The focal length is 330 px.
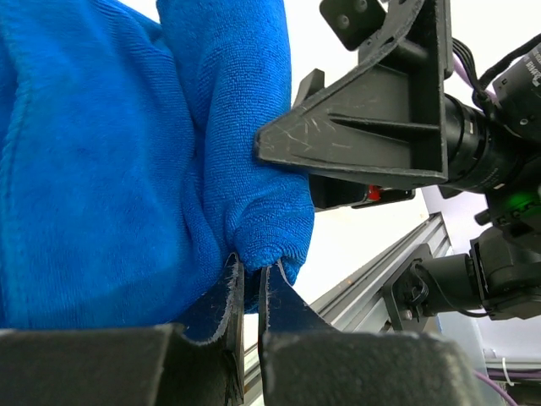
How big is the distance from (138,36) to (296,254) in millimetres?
122

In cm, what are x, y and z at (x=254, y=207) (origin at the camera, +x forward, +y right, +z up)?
(13.1, -0.8, -0.1)

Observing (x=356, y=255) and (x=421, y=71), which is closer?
(x=421, y=71)

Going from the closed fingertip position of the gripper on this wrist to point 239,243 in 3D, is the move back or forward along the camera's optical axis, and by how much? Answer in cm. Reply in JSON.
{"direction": "back", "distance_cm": 2.1}

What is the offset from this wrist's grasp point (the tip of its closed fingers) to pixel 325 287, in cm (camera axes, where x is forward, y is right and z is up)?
(10.8, 4.7, -3.9)

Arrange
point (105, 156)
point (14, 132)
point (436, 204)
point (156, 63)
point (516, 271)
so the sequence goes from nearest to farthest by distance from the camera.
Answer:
point (14, 132) → point (105, 156) → point (156, 63) → point (516, 271) → point (436, 204)

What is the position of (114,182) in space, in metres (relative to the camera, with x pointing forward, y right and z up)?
(0.134, -0.066, 0.010)

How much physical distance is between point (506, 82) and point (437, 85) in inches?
3.37

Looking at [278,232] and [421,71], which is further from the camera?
[421,71]

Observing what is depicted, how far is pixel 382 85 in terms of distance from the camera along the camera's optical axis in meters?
0.148

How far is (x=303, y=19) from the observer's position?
36.1cm

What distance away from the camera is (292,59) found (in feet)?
1.022

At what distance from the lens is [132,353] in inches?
1.25

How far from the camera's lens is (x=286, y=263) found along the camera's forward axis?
130mm

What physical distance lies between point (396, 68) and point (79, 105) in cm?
13.7

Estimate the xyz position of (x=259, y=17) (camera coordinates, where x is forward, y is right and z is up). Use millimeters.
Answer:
(145, -7, 83)

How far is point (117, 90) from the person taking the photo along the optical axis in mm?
143

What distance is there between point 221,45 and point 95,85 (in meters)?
0.055

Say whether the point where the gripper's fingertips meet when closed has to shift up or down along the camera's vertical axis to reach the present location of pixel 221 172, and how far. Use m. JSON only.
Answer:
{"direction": "up", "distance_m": 0.038}

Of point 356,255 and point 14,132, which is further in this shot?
point 356,255

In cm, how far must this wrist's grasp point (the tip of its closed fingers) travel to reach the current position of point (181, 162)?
5.9

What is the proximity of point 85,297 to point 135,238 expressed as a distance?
0.028 m

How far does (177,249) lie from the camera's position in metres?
0.142

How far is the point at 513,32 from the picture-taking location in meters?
0.542

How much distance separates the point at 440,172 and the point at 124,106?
138 mm

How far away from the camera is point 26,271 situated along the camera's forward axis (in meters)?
0.105

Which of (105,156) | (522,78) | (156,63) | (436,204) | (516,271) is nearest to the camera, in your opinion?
(105,156)
